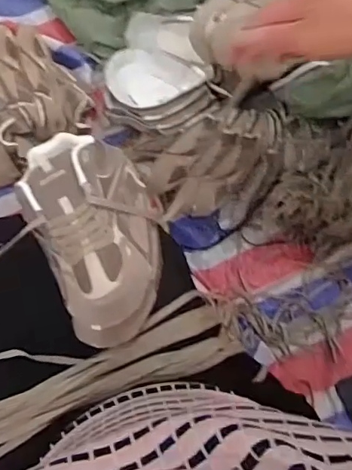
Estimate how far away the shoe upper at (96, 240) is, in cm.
58.2
